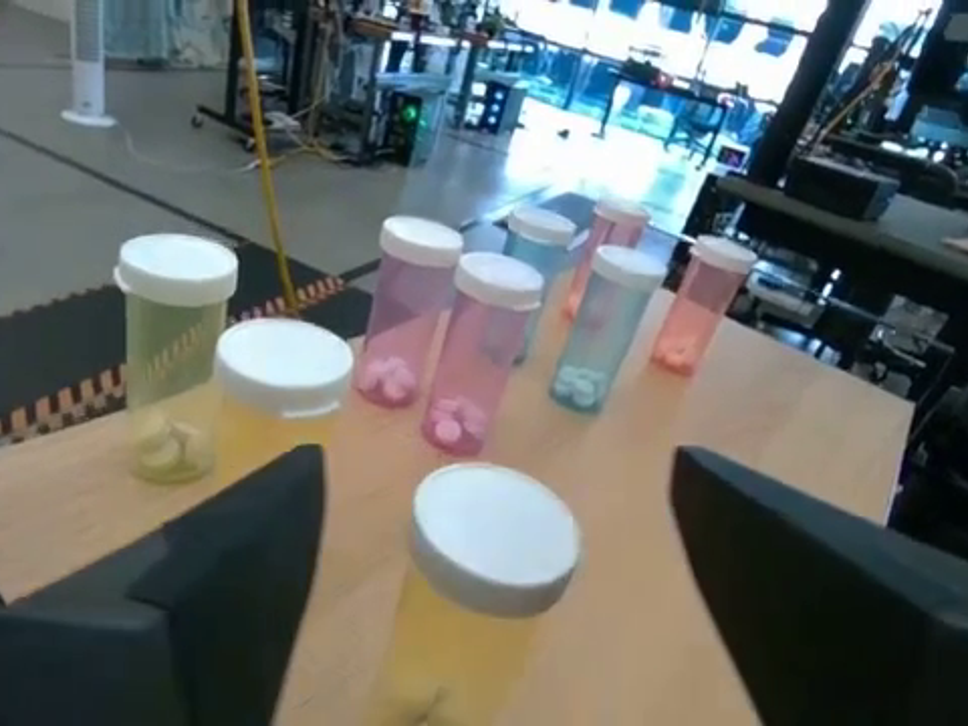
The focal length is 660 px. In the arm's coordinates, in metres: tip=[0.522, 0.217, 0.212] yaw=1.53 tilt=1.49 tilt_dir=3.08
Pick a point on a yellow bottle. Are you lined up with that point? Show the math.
Yellow bottle: pixel (485, 585)
Going straight down, the gripper lands at: (493, 483)
Offset right in the picture ≈ -0.002 m
Offset up in the picture ≈ -0.022 m
Picture right, in the arm's axes = (cos(yaw), sin(yaw)) = (cos(1.53), sin(1.53)) = (0.041, 0.999)
Picture up, in the arm's axes = (-sin(yaw), cos(yaw)) = (-0.999, 0.041)
Move = offset right * picture right + offset up * picture up = -0.002 * (0.041, 0.999) + (-0.022) * (-0.999, 0.041) = (0.022, -0.003) m
Goal = tip + move = (0.522, 0.217) + (0.022, -0.003) = (0.544, 0.214) m
Distance to move = sqrt(0.022^2 + (-0.003)^2) = 0.022 m
Lined up (within 0.02 m)? 0.022 >= 0.02, so no
